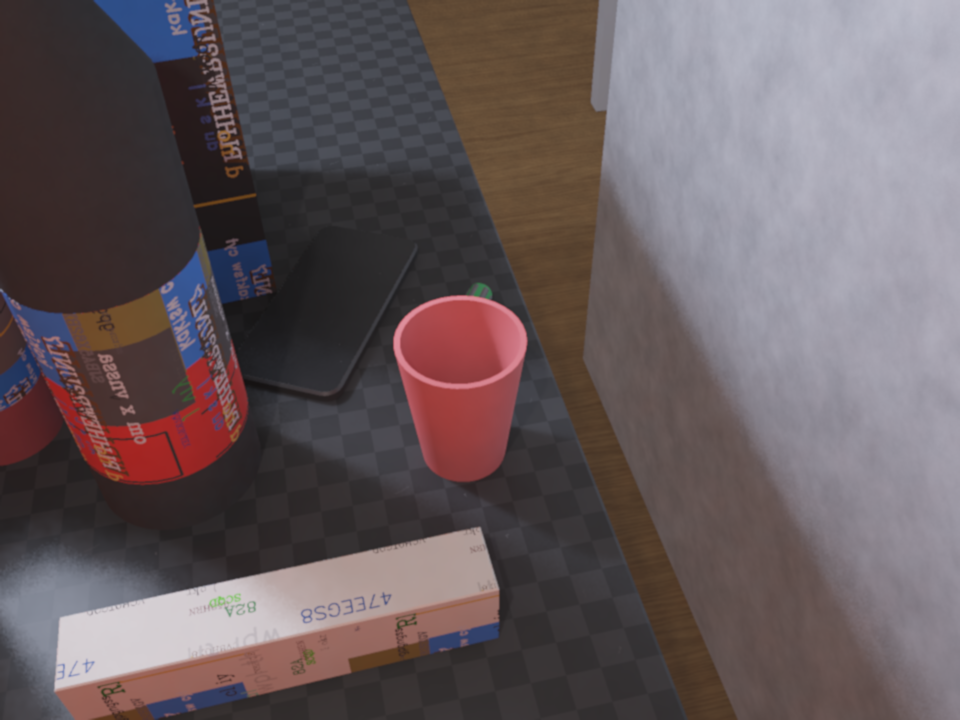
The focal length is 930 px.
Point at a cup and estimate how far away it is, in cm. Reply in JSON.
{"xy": [461, 355], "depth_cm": 51.3}
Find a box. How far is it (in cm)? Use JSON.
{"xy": [277, 629], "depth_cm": 40.3}
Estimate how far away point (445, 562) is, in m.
0.426
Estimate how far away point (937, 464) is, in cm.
71.7
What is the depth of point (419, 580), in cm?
41.9
